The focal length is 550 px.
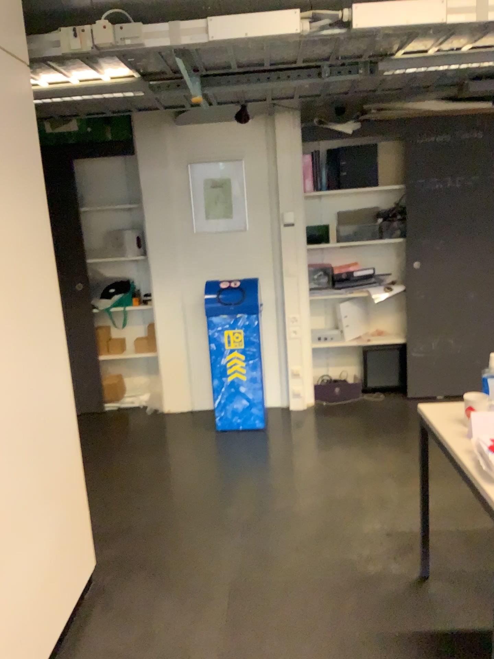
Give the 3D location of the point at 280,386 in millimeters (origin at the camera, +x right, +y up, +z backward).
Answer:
(254, -458, -4309)

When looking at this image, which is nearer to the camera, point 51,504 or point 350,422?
point 51,504

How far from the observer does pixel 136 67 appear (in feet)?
7.67

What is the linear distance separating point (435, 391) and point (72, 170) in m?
3.37

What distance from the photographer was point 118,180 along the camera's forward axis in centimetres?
447

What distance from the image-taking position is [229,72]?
2572 millimetres

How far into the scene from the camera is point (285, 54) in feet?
7.57

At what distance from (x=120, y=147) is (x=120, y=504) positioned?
250cm

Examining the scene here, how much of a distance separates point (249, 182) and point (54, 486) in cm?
278

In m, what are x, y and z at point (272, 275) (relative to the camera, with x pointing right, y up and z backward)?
(0.19, 0.40, -4.22)

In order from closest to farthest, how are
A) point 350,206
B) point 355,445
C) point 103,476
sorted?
point 103,476
point 355,445
point 350,206

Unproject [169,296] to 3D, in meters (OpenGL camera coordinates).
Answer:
(-0.61, 0.25, -4.30)

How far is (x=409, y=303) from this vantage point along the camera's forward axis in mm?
4281

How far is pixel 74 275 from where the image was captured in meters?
4.40

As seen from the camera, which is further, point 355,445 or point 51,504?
point 355,445

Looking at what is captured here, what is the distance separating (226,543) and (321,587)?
1.75 feet

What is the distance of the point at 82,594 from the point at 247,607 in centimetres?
68

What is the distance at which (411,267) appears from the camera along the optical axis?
13.8ft

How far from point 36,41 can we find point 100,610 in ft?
7.30

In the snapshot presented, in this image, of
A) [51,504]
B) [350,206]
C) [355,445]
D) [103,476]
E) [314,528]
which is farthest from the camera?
[350,206]

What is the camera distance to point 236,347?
151 inches

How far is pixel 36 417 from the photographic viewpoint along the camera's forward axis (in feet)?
6.21
